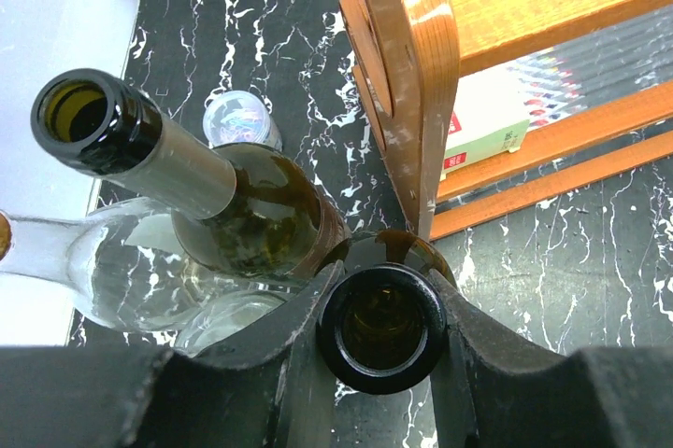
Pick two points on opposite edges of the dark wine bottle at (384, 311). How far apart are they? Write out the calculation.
True size ≈ 3.2 cm
Opposite edges: (325, 307), (445, 317)
Size in the image = sqrt((445 - 325)^2 + (317 - 307)^2) = 120 px
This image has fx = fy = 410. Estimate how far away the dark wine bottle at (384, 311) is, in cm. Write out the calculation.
Depth = focal length * true size / size in the image = 410 * 3.2 / 120 = 10.9 cm
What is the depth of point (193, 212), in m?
0.169
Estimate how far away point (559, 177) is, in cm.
36.6
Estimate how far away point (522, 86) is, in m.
0.244
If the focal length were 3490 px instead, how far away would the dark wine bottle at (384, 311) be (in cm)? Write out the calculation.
Depth = focal length * true size / size in the image = 3490 * 3.2 / 120 = 93.1 cm
